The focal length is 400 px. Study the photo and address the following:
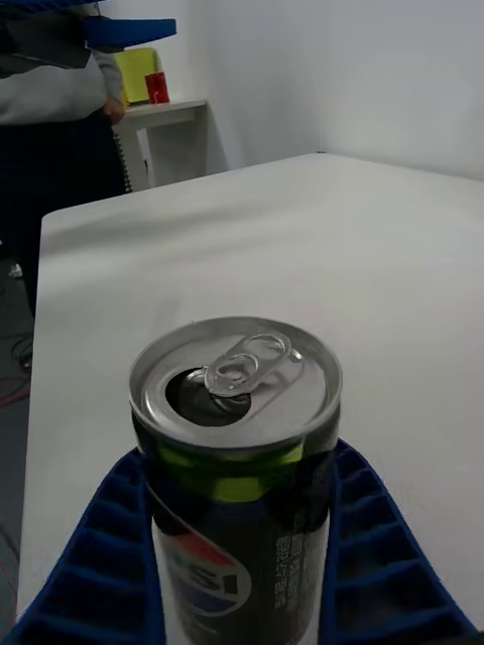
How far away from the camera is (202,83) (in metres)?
1.437

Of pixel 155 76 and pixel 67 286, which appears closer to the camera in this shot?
pixel 67 286

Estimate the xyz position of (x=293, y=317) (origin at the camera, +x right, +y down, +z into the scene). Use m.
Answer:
(0.044, -0.006, 0.310)

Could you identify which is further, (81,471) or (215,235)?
(215,235)

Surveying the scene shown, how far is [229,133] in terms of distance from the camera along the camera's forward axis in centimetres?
135.7

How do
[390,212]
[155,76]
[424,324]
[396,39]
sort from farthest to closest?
[155,76] → [396,39] → [390,212] → [424,324]

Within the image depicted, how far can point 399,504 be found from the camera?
17.0cm

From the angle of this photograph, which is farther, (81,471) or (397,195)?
(397,195)

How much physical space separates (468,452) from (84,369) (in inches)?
9.66

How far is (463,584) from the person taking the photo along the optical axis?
142mm

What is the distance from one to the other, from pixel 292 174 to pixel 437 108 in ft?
0.814

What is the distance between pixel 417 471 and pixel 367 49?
0.758m

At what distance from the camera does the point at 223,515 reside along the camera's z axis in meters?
0.092

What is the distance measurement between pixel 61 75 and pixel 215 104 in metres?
0.633

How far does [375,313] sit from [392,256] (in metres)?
0.110

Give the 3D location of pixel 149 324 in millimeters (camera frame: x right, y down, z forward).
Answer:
(-74, -1, 332)

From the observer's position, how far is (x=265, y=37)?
0.967 meters

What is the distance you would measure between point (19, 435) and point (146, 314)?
1442 mm

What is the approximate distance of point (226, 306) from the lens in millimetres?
339

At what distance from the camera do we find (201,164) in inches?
69.05

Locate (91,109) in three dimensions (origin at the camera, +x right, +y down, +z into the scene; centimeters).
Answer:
(-36.7, -54.2, 98.2)

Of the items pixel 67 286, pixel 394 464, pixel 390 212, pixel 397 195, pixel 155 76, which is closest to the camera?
pixel 394 464

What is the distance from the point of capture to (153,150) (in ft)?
8.432
